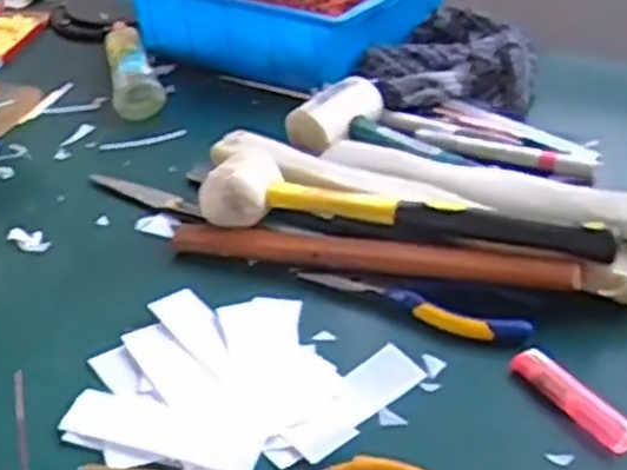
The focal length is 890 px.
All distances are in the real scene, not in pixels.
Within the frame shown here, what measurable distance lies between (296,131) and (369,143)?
0.062 m

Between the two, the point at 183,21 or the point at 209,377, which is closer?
the point at 209,377

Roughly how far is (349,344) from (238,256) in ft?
0.403

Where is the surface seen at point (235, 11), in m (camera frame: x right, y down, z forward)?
(-0.078, -0.220, 0.868)

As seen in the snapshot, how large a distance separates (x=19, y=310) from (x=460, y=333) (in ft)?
1.009

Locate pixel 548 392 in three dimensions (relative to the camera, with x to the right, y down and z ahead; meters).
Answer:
(0.132, 0.090, 0.536)

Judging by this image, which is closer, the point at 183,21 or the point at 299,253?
the point at 299,253

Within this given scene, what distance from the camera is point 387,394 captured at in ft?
1.776

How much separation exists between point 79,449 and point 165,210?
259 mm

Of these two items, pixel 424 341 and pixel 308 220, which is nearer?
pixel 424 341

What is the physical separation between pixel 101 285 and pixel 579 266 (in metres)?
0.326

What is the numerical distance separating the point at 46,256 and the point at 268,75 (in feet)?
1.051

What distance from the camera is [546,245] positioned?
1.965 ft

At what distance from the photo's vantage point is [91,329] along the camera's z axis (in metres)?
0.604

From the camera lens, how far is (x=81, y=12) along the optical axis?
1076 millimetres

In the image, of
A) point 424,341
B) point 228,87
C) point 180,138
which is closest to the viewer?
point 424,341

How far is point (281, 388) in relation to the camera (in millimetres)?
546

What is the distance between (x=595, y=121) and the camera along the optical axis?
3.290ft

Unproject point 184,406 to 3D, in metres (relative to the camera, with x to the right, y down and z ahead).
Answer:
(-0.079, 0.105, 0.538)

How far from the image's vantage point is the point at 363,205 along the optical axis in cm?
63.4

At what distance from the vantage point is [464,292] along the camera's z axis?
0.607 metres

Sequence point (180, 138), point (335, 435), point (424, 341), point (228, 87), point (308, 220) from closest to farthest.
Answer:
point (335, 435)
point (424, 341)
point (308, 220)
point (180, 138)
point (228, 87)

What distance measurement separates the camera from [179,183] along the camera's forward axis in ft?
2.504
